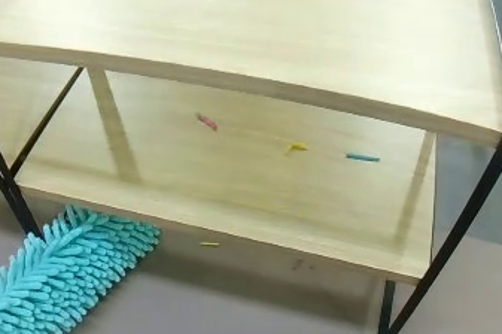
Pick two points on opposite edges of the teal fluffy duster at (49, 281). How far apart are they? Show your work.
Actual size ≈ 9.5 cm
Opposite edges: (19, 251), (83, 315)
Size in the image = √((83 - 19)² + (315 - 251)²) = 91 px
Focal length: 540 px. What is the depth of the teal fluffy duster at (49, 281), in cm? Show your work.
Distance = focal length · actual size / size in the image = 540 · 9.5 / 91 = 56.4 cm
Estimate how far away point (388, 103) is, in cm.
29.2
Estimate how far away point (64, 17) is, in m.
0.36
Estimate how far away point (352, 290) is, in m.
0.59
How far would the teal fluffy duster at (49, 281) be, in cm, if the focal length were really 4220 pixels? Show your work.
Distance = focal length · actual size / size in the image = 4220 · 9.5 / 91 = 440.5 cm
